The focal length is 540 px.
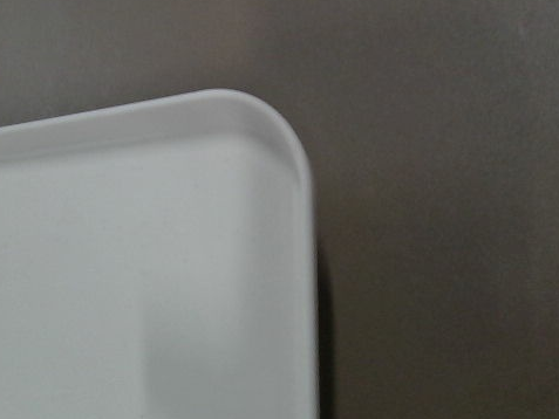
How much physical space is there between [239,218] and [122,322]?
64 mm

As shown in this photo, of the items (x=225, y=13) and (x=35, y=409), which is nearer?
(x=35, y=409)

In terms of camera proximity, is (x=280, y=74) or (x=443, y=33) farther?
(x=280, y=74)

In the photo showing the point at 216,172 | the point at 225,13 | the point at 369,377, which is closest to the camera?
the point at 369,377

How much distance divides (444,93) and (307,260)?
0.077 metres

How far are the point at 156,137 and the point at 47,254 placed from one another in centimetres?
7.1

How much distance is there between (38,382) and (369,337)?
140 millimetres

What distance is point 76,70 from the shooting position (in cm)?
28.0

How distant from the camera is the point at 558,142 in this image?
173 millimetres

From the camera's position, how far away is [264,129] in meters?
0.196

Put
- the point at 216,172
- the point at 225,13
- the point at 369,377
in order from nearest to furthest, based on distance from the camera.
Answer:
1. the point at 369,377
2. the point at 216,172
3. the point at 225,13

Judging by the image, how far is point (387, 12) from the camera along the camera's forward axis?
8.16 inches

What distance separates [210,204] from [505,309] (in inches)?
4.28

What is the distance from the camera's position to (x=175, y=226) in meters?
0.210

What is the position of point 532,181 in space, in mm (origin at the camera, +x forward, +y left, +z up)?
(174, -80, 9)

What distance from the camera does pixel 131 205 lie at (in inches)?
8.60

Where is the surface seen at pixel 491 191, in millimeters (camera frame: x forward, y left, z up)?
(179, -69, 6)

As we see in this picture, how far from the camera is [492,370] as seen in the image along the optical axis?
0.169 meters

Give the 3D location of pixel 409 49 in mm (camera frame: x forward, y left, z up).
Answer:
(201, -47, 58)

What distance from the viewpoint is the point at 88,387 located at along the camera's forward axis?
0.696 feet

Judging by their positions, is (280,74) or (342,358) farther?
(280,74)

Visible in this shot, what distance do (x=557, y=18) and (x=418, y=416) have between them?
0.137 m

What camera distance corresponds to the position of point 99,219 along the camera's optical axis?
223mm
